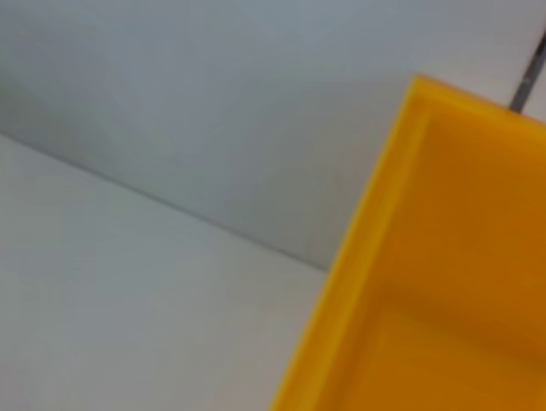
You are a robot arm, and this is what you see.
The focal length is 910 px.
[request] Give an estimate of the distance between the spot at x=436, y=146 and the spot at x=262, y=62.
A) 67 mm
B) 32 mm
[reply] A)
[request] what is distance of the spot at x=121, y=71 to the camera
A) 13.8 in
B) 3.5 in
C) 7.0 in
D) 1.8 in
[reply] A)
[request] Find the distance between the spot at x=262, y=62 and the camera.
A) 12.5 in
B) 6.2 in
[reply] A)
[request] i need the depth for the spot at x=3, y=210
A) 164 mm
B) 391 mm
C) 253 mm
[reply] B)
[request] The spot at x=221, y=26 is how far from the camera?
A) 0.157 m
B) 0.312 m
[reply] B)
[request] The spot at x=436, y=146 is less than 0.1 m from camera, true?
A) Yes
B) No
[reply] B)
